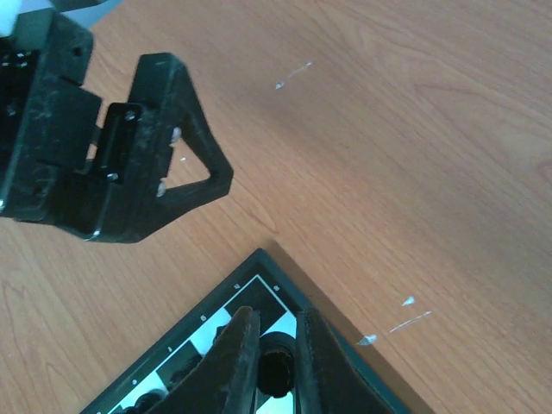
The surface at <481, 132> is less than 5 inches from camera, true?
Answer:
no
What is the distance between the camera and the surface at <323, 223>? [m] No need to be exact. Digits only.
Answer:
0.26
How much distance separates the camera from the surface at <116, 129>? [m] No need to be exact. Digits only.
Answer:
0.11
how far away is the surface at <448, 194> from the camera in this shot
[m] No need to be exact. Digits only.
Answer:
0.24
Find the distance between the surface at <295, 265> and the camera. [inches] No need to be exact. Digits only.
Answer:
10
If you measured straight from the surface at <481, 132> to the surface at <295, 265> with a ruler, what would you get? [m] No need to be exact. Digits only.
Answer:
0.17
